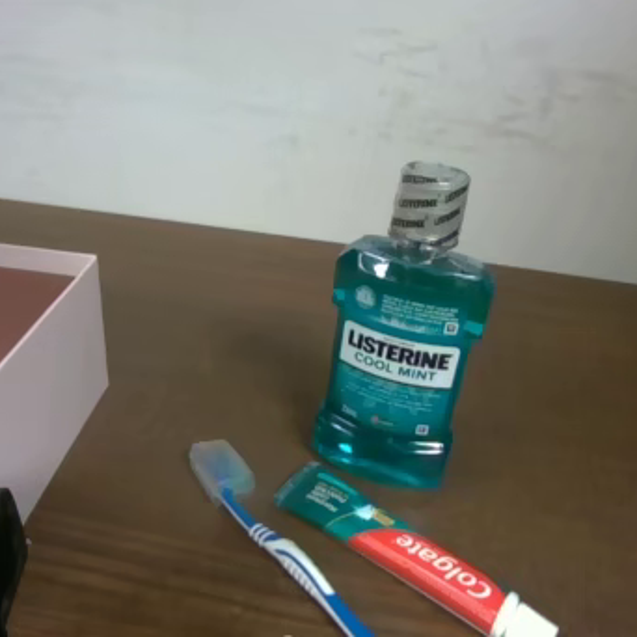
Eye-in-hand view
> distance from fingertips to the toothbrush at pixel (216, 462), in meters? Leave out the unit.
0.236
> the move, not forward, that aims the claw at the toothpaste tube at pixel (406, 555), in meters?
right by 0.042, down by 0.151
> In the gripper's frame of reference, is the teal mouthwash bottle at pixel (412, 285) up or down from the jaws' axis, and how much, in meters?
down by 0.038
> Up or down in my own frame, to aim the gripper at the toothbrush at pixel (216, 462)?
down
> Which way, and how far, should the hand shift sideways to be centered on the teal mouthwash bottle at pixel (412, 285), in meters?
right by 0.044
